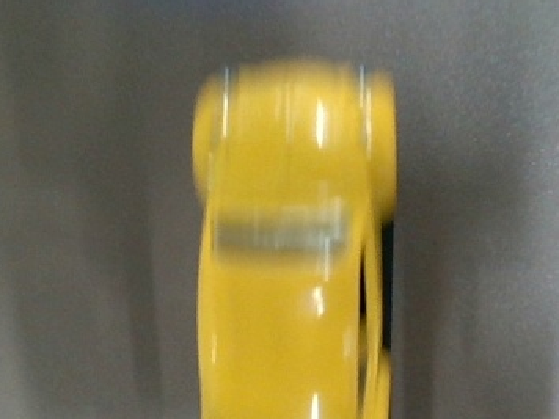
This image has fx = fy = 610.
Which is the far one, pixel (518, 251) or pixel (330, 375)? pixel (518, 251)
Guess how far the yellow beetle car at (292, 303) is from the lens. 12 cm
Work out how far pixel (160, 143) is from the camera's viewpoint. 16 cm
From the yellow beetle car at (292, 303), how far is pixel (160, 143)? 6 cm
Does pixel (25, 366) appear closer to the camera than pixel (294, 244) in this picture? no
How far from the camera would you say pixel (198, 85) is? 16 cm
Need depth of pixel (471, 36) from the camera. 14 cm
